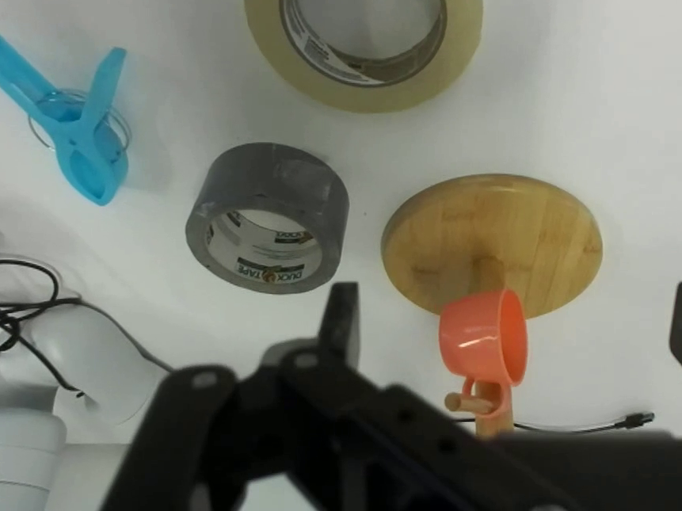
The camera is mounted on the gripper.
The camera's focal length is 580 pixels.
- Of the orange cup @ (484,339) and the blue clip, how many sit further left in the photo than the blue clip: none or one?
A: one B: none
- B
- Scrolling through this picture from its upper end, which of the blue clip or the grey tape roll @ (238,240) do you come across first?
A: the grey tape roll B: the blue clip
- B
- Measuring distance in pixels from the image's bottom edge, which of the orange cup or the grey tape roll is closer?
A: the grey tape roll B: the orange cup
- B
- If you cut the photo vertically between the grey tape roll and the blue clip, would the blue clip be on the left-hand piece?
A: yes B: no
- A
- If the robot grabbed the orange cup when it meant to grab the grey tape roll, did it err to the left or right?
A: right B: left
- A
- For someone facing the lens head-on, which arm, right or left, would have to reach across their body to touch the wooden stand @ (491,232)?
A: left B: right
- B
